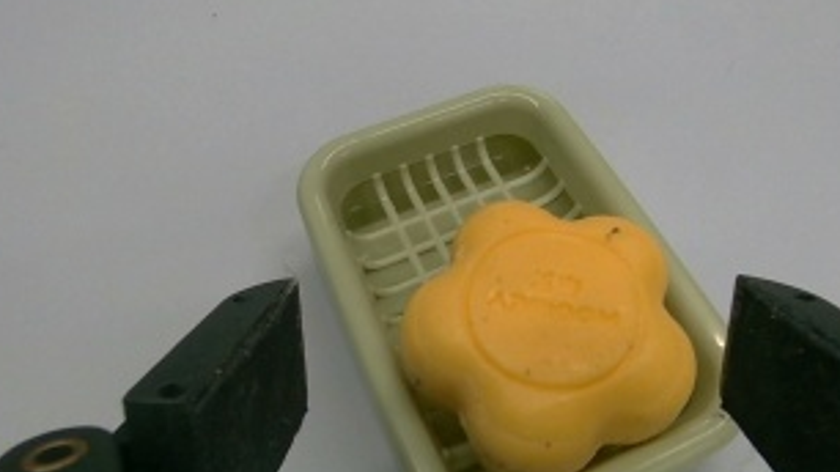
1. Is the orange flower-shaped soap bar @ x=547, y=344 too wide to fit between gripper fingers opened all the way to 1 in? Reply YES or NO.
YES
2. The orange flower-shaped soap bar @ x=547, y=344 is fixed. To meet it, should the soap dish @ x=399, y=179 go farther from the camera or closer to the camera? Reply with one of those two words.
Closer
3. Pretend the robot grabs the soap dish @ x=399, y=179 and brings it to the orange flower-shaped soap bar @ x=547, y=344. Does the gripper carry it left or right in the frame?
Right
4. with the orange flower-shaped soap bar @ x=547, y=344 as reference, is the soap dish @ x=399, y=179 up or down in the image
Up
